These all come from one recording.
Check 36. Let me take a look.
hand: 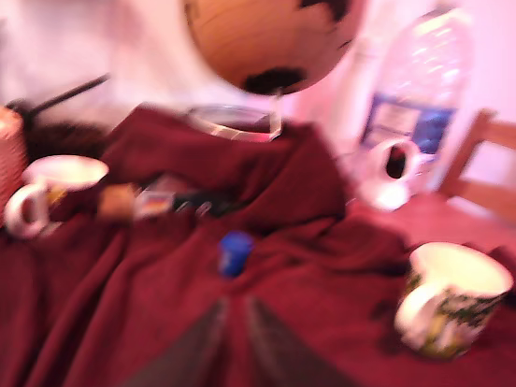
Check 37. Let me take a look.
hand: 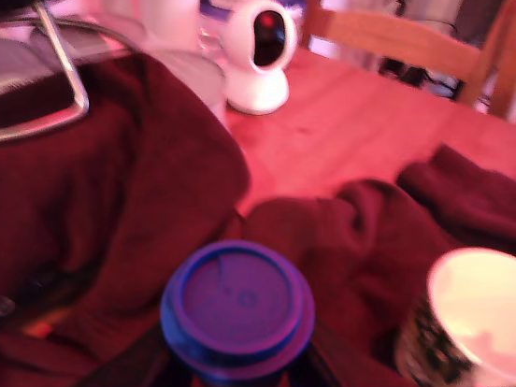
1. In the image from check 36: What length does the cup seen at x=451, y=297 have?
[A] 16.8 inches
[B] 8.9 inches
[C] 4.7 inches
C
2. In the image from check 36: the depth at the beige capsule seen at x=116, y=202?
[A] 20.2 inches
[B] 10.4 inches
A
